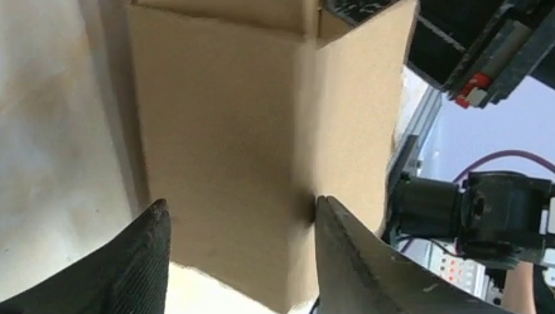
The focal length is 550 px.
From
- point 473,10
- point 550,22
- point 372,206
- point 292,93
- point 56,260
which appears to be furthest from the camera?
point 473,10

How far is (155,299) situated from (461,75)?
8.16 inches

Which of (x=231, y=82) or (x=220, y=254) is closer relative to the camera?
(x=231, y=82)

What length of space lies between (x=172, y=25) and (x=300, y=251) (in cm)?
7.3

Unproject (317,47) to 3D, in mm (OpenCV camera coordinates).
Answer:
(9, -26, 127)

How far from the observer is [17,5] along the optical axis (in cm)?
12.8

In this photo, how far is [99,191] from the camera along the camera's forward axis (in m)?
0.167

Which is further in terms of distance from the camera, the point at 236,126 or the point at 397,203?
the point at 397,203

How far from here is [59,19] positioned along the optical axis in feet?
0.464

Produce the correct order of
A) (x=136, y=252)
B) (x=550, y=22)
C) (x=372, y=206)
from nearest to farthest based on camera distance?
(x=136, y=252)
(x=372, y=206)
(x=550, y=22)

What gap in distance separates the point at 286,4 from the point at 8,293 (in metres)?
0.104

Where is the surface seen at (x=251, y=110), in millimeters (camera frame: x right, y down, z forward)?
(-7, -12, 141)

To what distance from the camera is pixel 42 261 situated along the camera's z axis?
5.91 inches

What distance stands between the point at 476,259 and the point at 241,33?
461mm

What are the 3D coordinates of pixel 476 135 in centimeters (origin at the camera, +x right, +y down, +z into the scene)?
(30.5, -3.4, 85.8)

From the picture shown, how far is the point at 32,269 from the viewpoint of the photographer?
0.483ft

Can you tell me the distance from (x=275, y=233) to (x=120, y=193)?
5.6cm

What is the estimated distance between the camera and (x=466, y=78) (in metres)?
0.270

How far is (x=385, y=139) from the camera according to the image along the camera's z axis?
20.3 cm

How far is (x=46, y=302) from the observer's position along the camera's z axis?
0.078 m

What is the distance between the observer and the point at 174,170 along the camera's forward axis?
16.6cm

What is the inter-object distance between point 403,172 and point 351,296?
504mm

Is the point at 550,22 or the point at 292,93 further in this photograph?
the point at 550,22
